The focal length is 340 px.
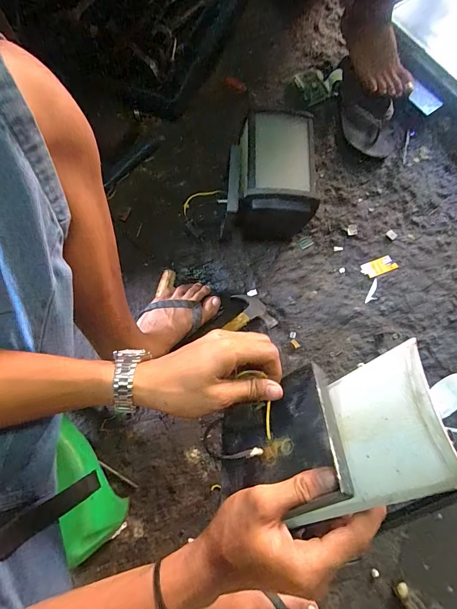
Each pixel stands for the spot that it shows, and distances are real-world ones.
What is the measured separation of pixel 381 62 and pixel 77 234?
2.572 ft

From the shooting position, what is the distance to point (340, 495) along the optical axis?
25.8cm

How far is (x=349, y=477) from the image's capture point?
264 mm

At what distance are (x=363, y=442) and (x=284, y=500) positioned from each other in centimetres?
7.6

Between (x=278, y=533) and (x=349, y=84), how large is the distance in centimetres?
90.0

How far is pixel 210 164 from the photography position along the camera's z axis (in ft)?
2.377

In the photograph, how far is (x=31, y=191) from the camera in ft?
0.870

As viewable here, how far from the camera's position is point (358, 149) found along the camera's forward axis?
775mm

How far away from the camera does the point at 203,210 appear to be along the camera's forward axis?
710 millimetres

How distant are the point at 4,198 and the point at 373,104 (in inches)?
31.82

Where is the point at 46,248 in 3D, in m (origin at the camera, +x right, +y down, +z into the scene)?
(-0.151, -0.047, 0.285)

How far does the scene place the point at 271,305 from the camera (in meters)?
0.698

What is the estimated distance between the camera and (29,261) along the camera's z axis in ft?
0.935

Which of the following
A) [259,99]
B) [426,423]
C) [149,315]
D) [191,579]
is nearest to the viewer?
[426,423]

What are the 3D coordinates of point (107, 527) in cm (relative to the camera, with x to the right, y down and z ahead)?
(-18.7, 34.5, 53.0)

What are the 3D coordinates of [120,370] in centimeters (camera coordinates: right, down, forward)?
(-9.7, 5.9, 30.8)

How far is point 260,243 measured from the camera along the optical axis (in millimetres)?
716

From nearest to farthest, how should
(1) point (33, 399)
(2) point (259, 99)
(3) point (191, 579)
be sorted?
(3) point (191, 579), (1) point (33, 399), (2) point (259, 99)

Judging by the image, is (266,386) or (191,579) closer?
(191,579)

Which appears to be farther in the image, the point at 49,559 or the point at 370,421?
the point at 49,559

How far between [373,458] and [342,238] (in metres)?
0.557

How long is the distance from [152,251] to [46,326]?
421mm

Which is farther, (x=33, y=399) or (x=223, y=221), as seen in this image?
(x=223, y=221)
